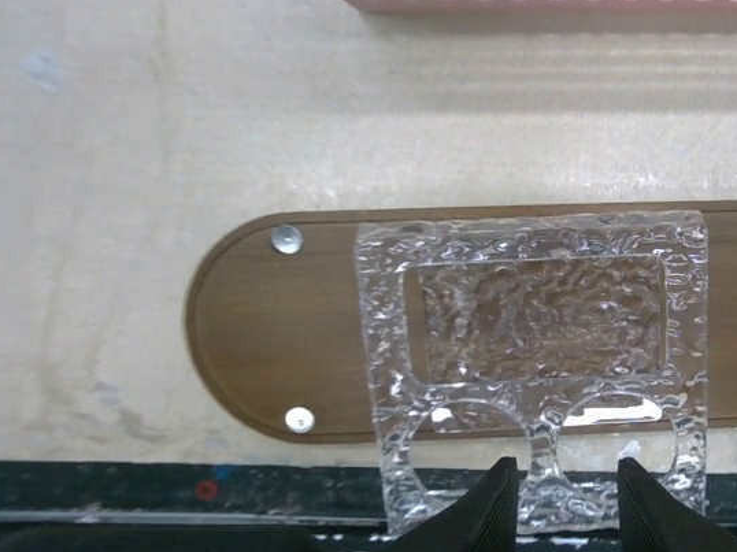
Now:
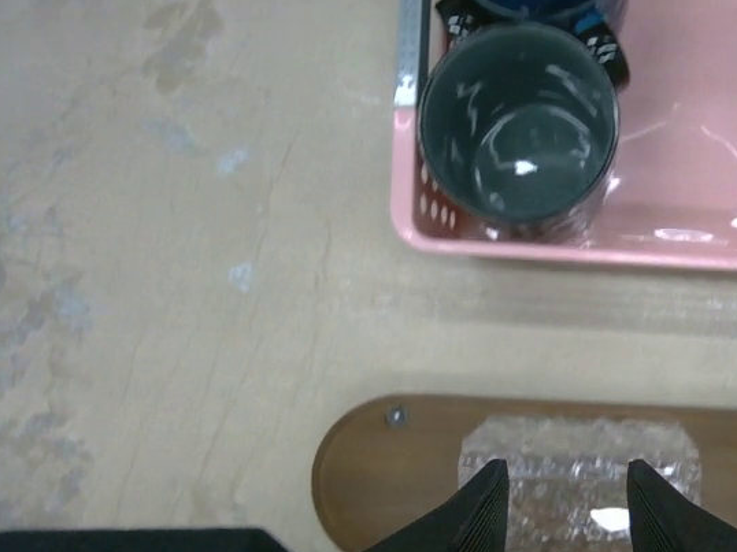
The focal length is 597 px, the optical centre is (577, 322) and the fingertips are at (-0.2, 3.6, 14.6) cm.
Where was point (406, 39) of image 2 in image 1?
out of view
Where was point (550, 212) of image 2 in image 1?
out of view
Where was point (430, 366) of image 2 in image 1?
[330, 176]
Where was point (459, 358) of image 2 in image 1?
[368, 161]
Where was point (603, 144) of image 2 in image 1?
out of view
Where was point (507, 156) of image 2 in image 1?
out of view
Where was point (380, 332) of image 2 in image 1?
[255, 136]
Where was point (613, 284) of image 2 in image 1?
[561, 47]
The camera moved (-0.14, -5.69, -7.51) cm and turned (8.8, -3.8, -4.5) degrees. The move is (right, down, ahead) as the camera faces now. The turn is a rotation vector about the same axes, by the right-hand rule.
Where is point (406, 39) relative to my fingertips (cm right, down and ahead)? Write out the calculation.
Match in image 1: out of view, so can't triangulate
Depth by eye ≈ 26.9 cm
Right of the camera ≈ -7.8 cm
Down from the camera ≈ -12.9 cm
Offset = (right, down, depth) − fingertips = (-7.8, -12.9, 26.9) − (-0.2, 3.6, 14.6) = (-7.6, -16.5, 12.3) cm
Between the fingers? no
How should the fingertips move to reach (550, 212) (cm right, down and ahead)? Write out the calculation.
Match in image 1: out of view, so can't triangulate
Depth by eye ≈ 26.1 cm
Right of the camera = (x − centre x) × depth / focal length = (550 − 577) × 26.1 / 597 = -1.2 cm
Down from the camera = (y − centre y) × depth / focal length = (212 − 322) × 26.1 / 597 = -4.8 cm
Offset = (right, down, depth) − fingertips = (-1.2, -4.8, 26.1) − (-0.2, 3.6, 14.6) = (-1.0, -8.4, 11.5) cm
Between the fingers? no
